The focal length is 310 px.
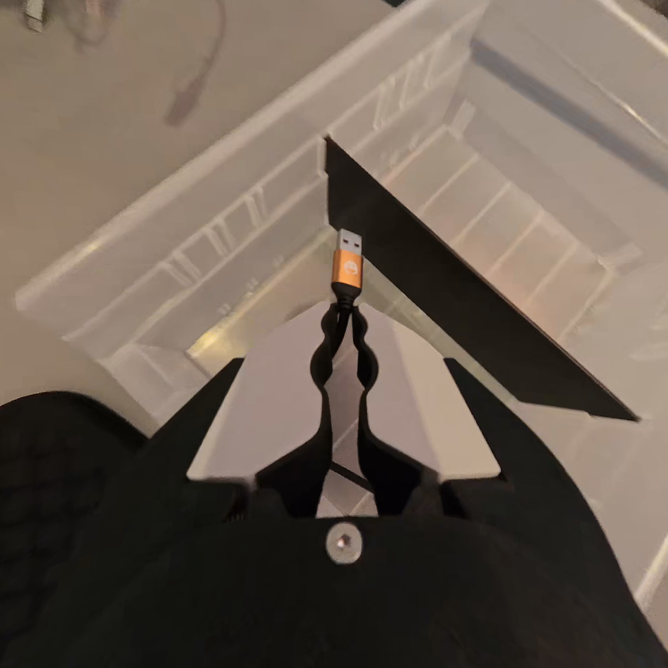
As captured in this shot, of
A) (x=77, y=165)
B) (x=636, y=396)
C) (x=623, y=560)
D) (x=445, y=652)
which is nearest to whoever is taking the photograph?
(x=445, y=652)

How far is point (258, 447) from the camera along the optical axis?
0.234 ft

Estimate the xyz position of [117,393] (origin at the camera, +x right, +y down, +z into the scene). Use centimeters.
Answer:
(-13.1, 3.6, 20.0)

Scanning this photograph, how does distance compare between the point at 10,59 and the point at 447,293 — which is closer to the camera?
the point at 447,293

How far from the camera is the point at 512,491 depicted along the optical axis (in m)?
0.06

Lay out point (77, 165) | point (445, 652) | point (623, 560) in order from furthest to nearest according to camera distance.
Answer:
point (77, 165) > point (623, 560) > point (445, 652)

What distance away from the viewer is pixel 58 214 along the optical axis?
0.22 metres

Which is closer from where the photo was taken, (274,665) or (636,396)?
(274,665)

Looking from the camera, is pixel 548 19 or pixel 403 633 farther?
pixel 548 19

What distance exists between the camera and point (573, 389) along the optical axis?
15.1 cm

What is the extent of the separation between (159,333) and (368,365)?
0.405ft

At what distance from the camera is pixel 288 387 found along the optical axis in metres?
0.09

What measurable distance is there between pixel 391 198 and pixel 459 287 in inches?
2.22

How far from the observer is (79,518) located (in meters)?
0.17

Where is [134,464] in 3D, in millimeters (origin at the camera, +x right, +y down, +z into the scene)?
(-41, 27, 69)

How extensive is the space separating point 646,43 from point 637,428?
0.610 ft

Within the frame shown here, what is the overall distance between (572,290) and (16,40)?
0.45 m

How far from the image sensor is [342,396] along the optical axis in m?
0.20

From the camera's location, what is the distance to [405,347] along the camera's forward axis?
0.327 feet

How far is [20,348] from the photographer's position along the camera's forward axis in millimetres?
201

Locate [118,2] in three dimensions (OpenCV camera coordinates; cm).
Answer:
(-16.7, -26.0, 24.7)

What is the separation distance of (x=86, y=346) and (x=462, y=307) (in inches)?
7.06

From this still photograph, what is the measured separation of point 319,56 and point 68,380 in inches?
11.77
